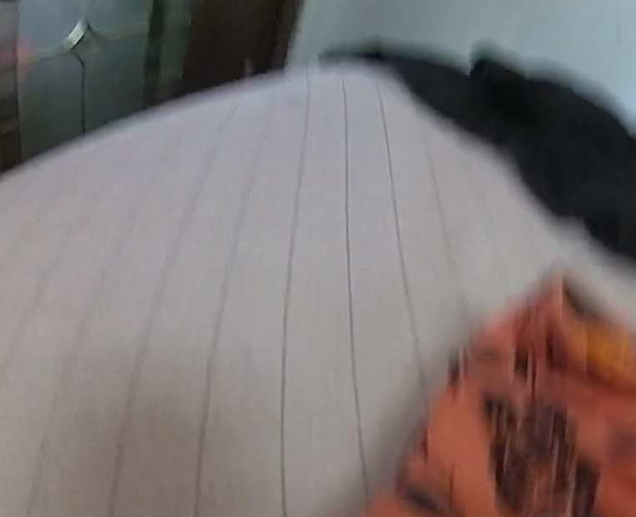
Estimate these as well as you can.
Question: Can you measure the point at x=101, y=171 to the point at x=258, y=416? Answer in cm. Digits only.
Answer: 24.6

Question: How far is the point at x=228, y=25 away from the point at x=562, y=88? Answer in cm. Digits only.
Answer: 58.4

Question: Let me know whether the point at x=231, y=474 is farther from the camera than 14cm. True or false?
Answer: true

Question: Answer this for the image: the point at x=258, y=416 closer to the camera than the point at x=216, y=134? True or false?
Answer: true

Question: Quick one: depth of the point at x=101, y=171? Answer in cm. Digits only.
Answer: 36.7

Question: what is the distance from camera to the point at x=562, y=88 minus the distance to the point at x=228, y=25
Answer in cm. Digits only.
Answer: -36.4

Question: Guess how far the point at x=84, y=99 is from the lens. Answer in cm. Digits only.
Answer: 69.6

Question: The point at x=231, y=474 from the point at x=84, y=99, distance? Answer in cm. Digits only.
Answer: 68.4

